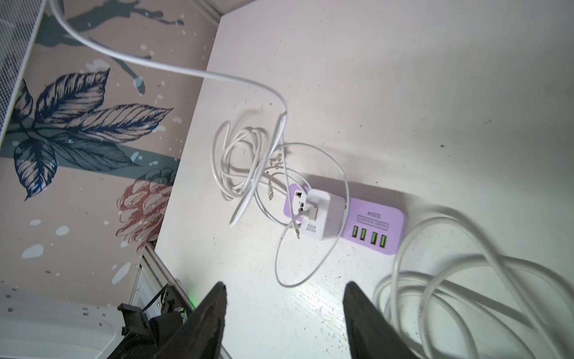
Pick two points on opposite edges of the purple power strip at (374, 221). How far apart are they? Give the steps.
Physical size ≈ 4.8 cm
Edge pixels: (368, 247), (379, 204)
Size in pixels = √((379 - 368)² + (247 - 204)²) = 44 px
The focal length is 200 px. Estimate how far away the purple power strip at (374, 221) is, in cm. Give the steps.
Distance = focal length × physical size / size in pixels = 200 × 4.8 / 44 = 21.8 cm
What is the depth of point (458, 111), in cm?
22.6
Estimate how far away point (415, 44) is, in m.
0.265
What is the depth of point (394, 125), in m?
0.264
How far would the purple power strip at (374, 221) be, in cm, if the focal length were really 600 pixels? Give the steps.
Distance = focal length × physical size / size in pixels = 600 × 4.8 / 44 = 65.5 cm
